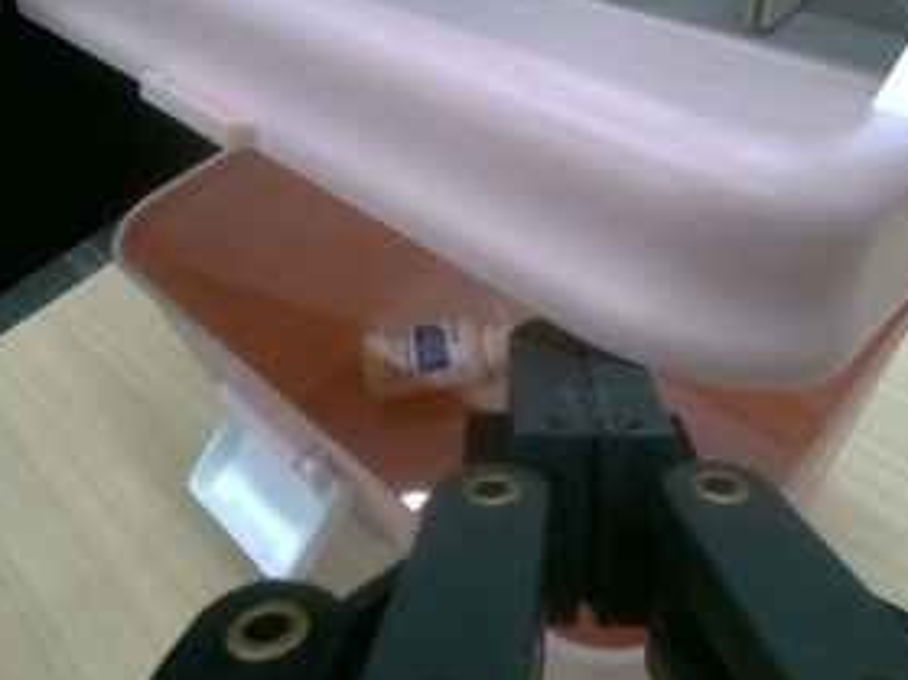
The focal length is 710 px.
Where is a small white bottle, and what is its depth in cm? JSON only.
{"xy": [431, 356], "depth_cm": 30.9}
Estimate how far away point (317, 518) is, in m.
0.17
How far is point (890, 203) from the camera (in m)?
0.08
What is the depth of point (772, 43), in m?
1.60
